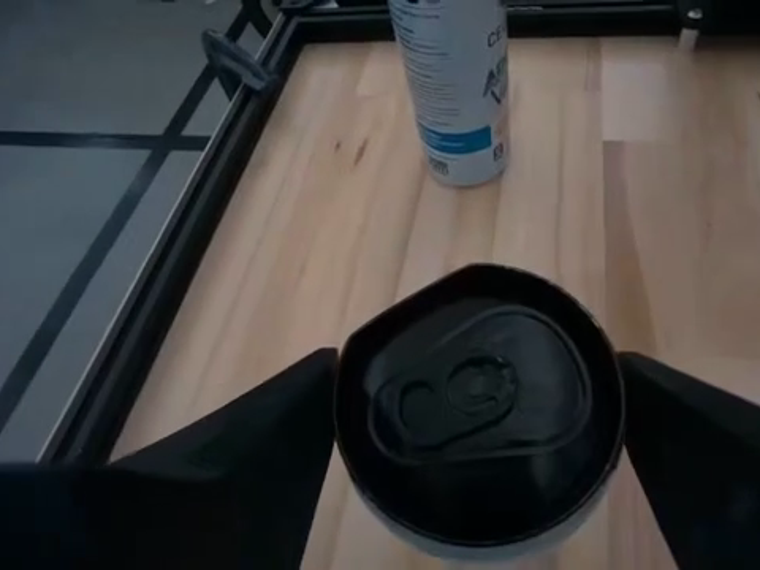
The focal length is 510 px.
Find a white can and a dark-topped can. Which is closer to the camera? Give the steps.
White can: at (448, 83), depth ≈ 26.5 cm
Dark-topped can: at (478, 402), depth ≈ 9.0 cm
Depths: 9.0 < 26.5
Closer: dark-topped can
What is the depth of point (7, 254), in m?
1.549
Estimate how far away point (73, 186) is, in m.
1.693
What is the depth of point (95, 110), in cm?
192.0
